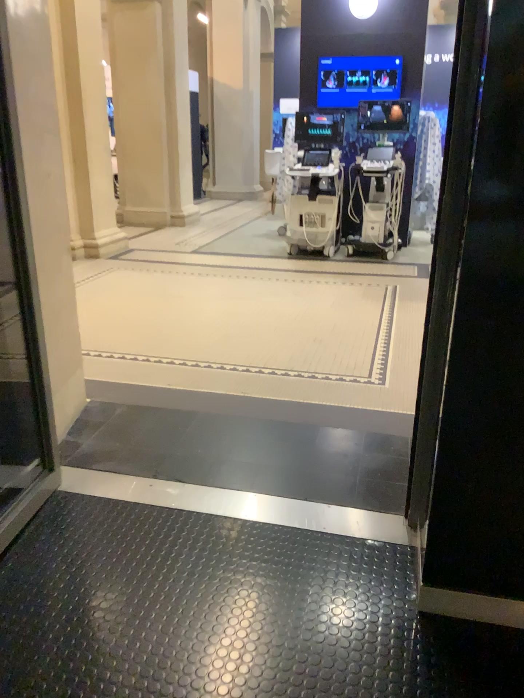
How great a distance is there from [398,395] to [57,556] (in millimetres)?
1870

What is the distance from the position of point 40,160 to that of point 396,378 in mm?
2114

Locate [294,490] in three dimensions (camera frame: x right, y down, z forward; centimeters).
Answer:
(13, 58, 226)

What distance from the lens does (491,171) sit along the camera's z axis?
129cm

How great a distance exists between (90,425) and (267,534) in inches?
45.1

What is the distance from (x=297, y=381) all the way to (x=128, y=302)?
208cm

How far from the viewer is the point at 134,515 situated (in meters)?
2.11

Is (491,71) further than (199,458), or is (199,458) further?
(199,458)

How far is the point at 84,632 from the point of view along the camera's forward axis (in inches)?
64.8

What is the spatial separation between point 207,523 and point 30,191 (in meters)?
1.48

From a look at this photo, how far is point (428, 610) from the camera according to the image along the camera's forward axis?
5.55 feet

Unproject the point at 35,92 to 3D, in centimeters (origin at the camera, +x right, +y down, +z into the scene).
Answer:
(-90, -100, 234)

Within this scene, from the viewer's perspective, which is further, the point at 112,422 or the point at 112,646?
the point at 112,422

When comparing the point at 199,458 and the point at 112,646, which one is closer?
the point at 112,646

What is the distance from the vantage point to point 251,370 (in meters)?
3.41

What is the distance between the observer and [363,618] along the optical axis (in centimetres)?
168

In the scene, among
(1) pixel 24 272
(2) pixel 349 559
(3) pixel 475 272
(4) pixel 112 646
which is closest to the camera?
(3) pixel 475 272

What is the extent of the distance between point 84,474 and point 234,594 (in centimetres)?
87

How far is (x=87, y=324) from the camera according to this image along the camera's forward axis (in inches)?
168

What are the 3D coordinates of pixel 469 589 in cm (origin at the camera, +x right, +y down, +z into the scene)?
(60, 71, 167)

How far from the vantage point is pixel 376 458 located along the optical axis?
2.50 m

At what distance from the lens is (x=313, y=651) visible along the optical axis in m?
1.58

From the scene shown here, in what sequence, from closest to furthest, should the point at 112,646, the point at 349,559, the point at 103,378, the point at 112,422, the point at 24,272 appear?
the point at 112,646 → the point at 349,559 → the point at 24,272 → the point at 112,422 → the point at 103,378
